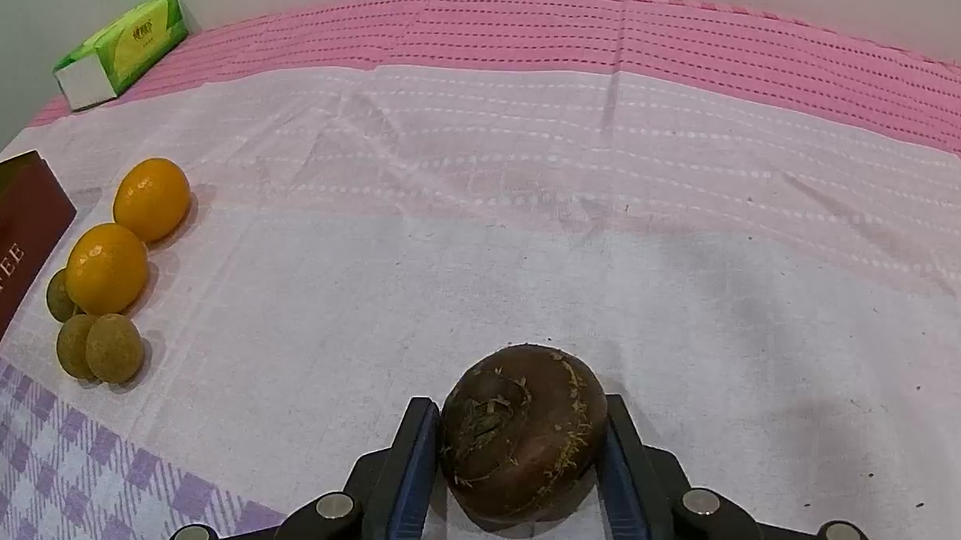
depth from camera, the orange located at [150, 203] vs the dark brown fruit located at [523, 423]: farther
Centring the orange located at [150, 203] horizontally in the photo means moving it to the right.
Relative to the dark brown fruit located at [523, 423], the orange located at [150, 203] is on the left in the image.
